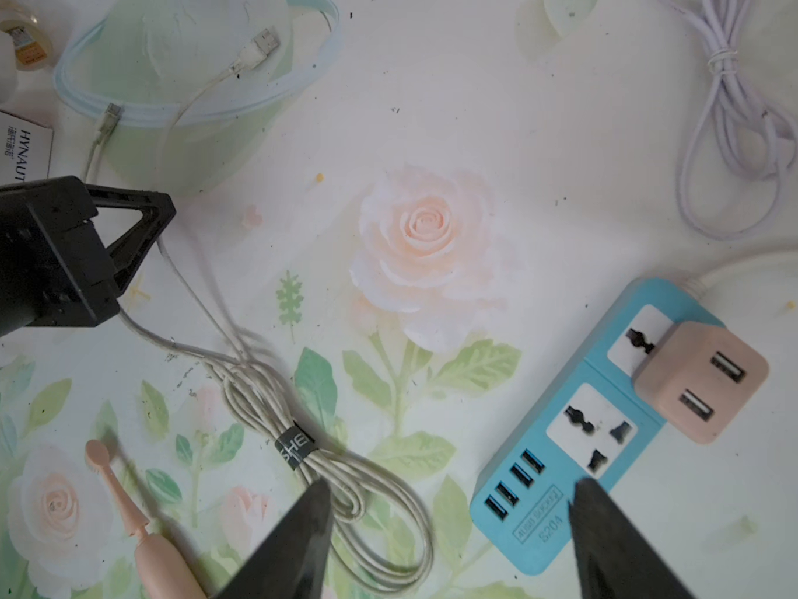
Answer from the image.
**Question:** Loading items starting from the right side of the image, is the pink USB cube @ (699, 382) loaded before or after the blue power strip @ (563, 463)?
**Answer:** before

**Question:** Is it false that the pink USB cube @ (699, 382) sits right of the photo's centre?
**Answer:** no

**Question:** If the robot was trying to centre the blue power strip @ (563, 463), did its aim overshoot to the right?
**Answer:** no

